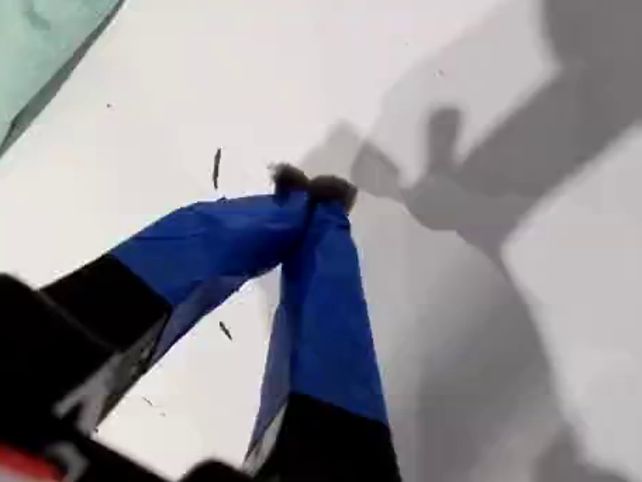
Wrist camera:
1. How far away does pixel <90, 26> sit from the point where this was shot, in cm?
It's 24 centimetres away.
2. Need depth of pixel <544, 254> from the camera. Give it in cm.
Its depth is about 17 centimetres.
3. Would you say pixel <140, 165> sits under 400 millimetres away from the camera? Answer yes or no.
yes
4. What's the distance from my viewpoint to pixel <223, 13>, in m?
About 0.22 metres from the camera.
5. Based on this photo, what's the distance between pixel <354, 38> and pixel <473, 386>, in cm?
The distance is about 10 centimetres.
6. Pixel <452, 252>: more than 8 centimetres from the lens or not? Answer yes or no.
yes
